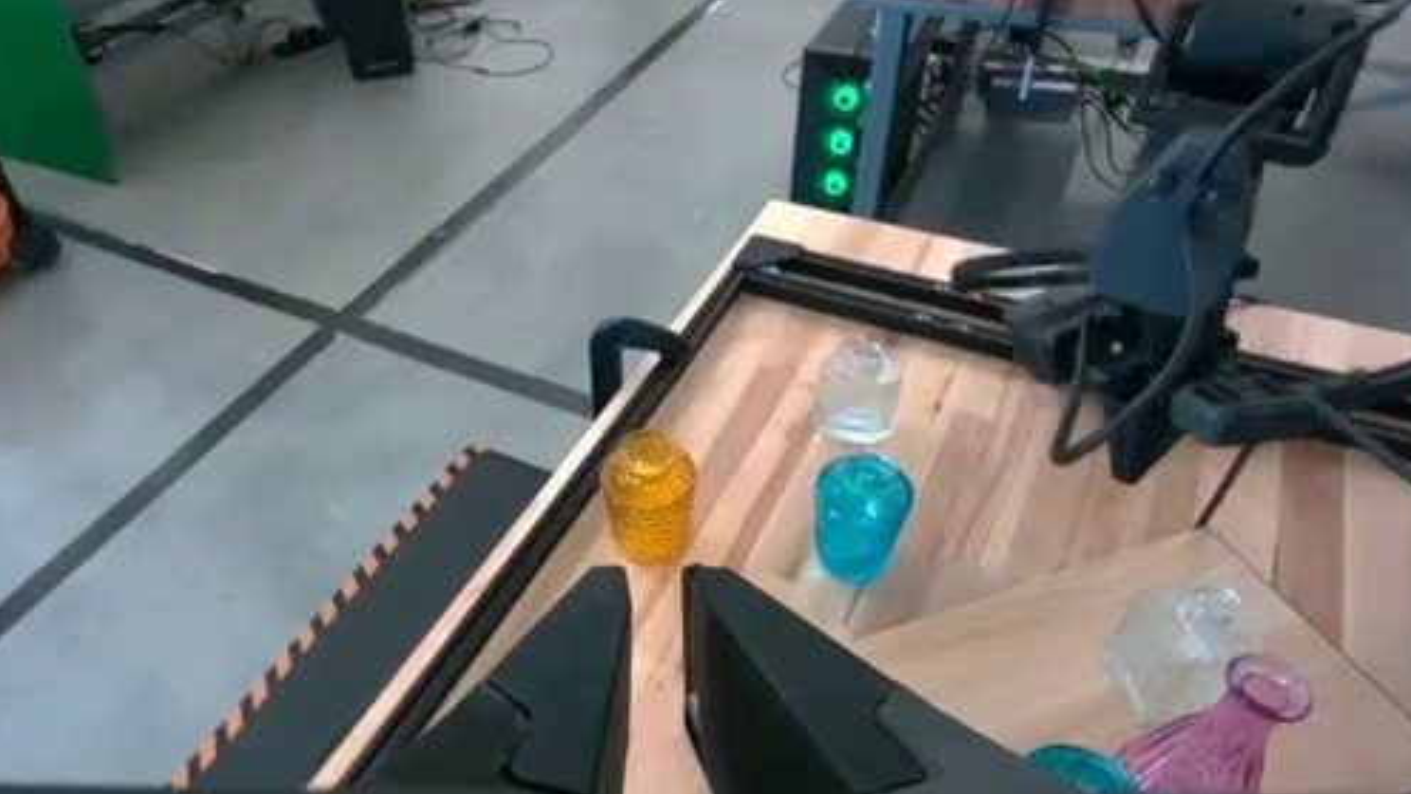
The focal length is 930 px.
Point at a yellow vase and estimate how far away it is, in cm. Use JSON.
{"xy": [647, 482], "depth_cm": 67.9}
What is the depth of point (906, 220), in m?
2.321
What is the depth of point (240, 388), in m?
2.292
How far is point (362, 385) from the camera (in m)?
2.266
